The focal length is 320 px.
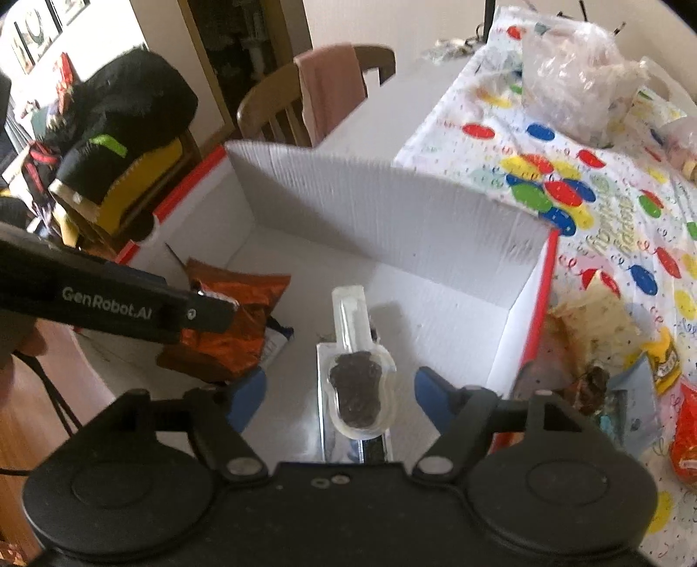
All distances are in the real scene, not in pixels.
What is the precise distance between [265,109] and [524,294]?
0.569 meters

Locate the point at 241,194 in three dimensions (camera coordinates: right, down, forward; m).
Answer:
(-0.098, -0.099, 0.298)

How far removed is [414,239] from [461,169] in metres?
0.170

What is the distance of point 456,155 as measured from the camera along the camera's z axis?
362mm

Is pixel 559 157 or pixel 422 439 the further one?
pixel 559 157

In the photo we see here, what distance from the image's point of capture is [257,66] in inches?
93.82

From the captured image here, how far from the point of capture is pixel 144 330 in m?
0.101

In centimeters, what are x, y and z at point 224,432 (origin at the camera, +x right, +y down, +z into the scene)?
(-2.7, 3.2, 6.7)

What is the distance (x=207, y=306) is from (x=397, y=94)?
50.2cm

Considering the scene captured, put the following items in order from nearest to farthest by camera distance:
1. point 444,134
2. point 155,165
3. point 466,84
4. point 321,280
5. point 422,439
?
point 422,439 < point 321,280 < point 444,134 < point 466,84 < point 155,165

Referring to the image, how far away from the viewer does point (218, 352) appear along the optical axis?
8.24 inches

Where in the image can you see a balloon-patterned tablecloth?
(587,183)

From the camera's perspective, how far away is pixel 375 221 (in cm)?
25.2

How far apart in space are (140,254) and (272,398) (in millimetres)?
153

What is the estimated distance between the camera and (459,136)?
1.253ft

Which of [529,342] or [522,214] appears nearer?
[529,342]

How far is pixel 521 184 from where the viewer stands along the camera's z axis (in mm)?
324

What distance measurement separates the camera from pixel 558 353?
0.739 ft

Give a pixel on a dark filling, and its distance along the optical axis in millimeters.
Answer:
(355, 384), 210 millimeters

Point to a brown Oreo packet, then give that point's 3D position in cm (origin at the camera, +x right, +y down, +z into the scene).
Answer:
(249, 331), at (-6.5, 2.5, 22.3)
